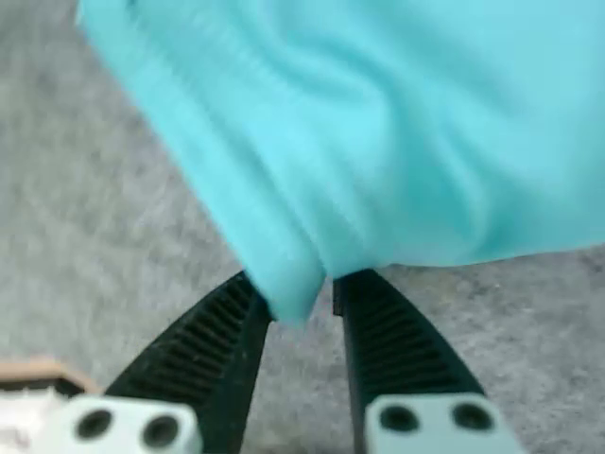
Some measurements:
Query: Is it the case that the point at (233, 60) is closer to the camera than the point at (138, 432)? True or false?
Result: False.
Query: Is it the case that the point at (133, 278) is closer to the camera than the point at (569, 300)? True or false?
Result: False.
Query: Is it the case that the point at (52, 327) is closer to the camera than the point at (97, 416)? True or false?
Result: False.
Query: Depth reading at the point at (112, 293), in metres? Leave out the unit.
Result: 0.166
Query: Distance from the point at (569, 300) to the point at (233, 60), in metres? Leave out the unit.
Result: 0.127
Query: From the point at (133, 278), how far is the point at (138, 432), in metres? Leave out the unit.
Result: 0.096
